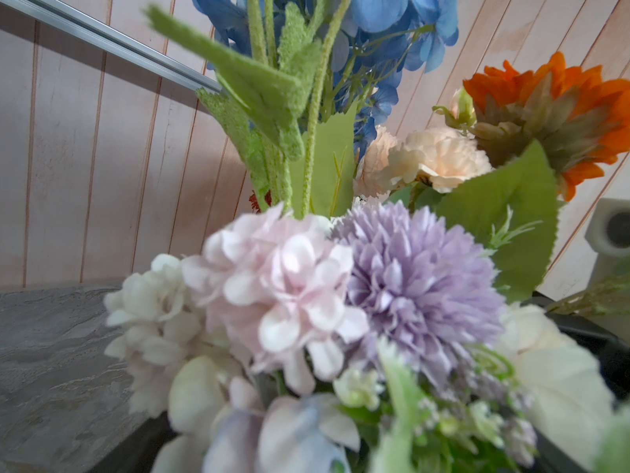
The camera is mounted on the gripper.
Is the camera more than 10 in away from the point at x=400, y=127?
Yes
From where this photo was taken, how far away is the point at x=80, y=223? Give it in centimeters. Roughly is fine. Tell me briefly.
Seen from the camera, the point at x=80, y=223 lies at a depth of 49 cm.
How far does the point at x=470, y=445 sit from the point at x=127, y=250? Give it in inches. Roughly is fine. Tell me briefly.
Going straight from the point at x=127, y=250 to the point at x=470, y=445 covers 25 in.
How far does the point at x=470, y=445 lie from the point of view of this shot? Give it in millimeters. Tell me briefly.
The point at x=470, y=445 has a depth from the camera of 58 mm.
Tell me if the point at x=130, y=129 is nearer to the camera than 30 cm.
No
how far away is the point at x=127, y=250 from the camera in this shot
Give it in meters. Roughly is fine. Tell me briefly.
Measured from the camera, the point at x=127, y=250 is 0.55 m away.
